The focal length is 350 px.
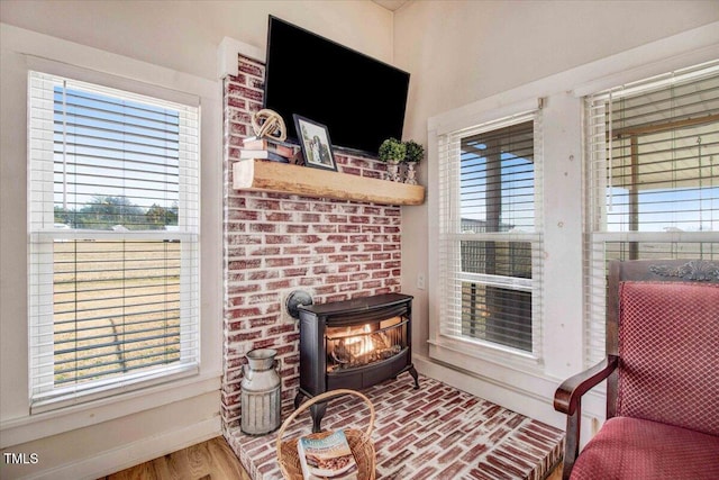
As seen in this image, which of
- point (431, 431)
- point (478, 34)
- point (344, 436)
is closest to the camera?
point (344, 436)

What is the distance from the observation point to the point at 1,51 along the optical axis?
1560 millimetres

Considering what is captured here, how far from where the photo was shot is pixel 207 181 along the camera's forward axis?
2.12 meters

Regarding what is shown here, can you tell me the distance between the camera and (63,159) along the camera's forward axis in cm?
172

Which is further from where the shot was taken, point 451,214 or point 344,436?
point 451,214

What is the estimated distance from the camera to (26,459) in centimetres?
163

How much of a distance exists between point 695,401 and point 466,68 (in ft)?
7.39

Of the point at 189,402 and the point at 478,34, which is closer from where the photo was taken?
the point at 189,402

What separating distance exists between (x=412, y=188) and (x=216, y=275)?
1.53 m

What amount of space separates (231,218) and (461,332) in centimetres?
179

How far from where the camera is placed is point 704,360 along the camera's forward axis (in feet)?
4.54

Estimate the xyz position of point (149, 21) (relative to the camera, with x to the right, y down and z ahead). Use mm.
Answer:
(-1147, -1193, 1929)

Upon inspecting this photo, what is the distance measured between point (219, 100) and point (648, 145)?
7.83 ft

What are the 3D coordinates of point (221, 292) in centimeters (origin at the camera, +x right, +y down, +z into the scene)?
(-85, 32, 217)

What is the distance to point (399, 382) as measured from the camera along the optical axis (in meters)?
2.66

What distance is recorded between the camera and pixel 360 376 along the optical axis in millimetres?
2189

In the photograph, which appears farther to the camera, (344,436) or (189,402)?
(189,402)

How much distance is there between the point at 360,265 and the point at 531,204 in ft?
4.20

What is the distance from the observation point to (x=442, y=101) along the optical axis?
106 inches

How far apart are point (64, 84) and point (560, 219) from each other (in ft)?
8.88

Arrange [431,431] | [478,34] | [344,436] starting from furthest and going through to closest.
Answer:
[478,34] → [431,431] → [344,436]

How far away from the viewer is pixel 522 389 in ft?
7.26

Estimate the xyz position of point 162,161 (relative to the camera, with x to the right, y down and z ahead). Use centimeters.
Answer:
(-112, -45, 201)
